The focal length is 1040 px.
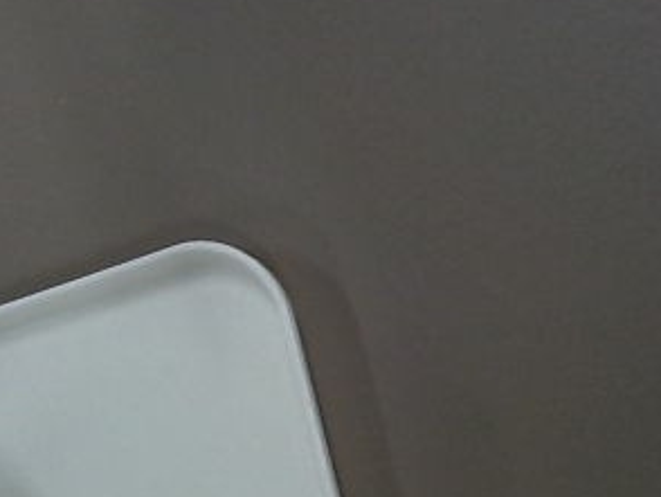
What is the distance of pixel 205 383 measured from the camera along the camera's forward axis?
36.4cm

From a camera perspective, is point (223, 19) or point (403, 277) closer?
point (403, 277)

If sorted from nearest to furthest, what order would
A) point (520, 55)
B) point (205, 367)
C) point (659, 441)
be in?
point (659, 441)
point (520, 55)
point (205, 367)

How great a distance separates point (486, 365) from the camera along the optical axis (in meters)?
0.327

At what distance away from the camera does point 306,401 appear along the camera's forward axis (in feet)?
1.135

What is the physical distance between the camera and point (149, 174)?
1.237ft

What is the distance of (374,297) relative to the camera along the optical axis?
0.343m

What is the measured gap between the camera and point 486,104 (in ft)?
1.088

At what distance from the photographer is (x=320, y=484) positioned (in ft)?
1.134

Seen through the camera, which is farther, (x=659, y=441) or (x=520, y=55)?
(x=520, y=55)

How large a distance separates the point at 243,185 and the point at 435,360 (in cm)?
9.0

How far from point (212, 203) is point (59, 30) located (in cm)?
8.9

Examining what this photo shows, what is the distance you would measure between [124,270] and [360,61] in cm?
11.0

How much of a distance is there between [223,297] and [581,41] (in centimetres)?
14.5

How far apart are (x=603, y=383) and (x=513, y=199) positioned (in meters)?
0.064

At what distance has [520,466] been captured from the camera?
1.054 feet

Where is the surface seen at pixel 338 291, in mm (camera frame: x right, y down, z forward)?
(3, 14, 348)

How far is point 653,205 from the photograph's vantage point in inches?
12.21

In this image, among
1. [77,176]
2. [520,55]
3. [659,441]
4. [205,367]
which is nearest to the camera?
[659,441]

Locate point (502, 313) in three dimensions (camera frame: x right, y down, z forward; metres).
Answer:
(0.054, 0.021, 0.326)

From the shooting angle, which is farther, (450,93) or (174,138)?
(174,138)

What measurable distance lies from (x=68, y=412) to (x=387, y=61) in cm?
17.1

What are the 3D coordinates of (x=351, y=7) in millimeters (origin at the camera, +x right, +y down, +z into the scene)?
(7, -78, 351)
